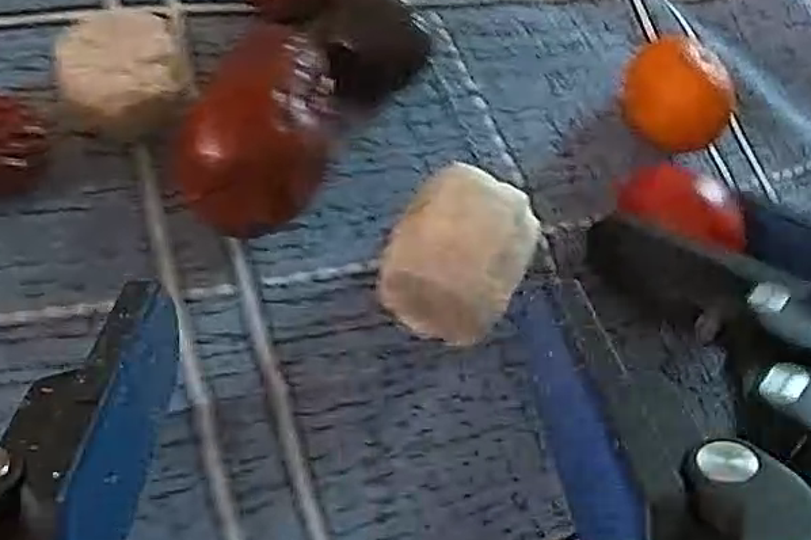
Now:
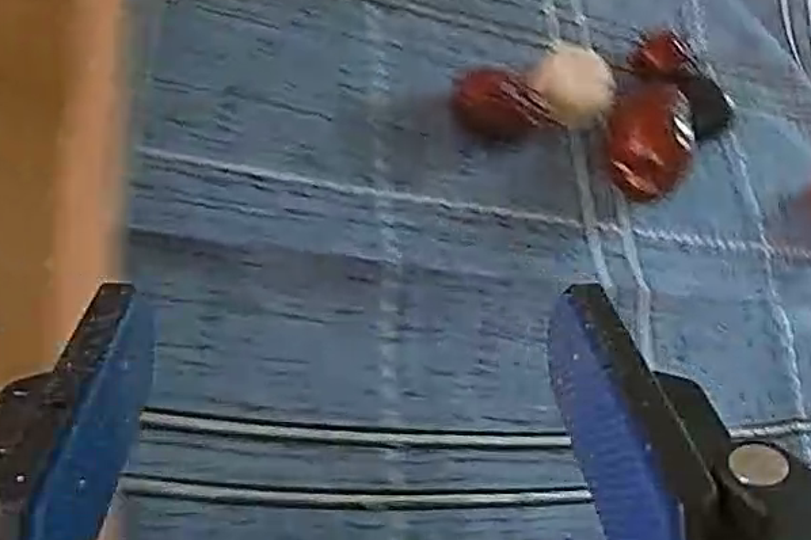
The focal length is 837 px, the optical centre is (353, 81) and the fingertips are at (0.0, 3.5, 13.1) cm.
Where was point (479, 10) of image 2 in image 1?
out of view
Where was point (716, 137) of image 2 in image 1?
[422, 78]
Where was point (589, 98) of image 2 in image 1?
[118, 93]
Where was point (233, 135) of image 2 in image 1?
out of view
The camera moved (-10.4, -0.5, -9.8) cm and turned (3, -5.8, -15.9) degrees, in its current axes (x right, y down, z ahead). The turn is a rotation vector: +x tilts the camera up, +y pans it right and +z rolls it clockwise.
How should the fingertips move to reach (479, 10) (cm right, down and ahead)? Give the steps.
In image 1: out of view, so can't triangulate
Depth by eye ≈ 28.7 cm
Right of the camera = (x − centre x) × depth / focal length = (479 − 353) × 28.7 / 837 = 4.3 cm
Down from the camera = (y − centre y) × depth / focal length = (10 − 81) × 28.7 / 837 = -2.4 cm
From the fingertips = (right, down, depth) − fingertips = (4.3, -2.4, 28.7) − (0.0, 3.5, 13.1) = (4.3, -5.9, 15.6) cm
Between the fingers? no
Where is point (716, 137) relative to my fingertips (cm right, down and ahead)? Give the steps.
In image 1: (422, 78)
Lens distortion: too large to triangulate
Depth by eye ≈ 29.9 cm
Right of the camera ≈ 13.9 cm
Down from the camera ≈ 2.2 cm
From the fingertips = (right, down, depth) − fingertips = (13.9, 2.2, 29.9) − (0.0, 3.5, 13.1) = (13.9, -1.3, 16.8) cm
Between the fingers? no
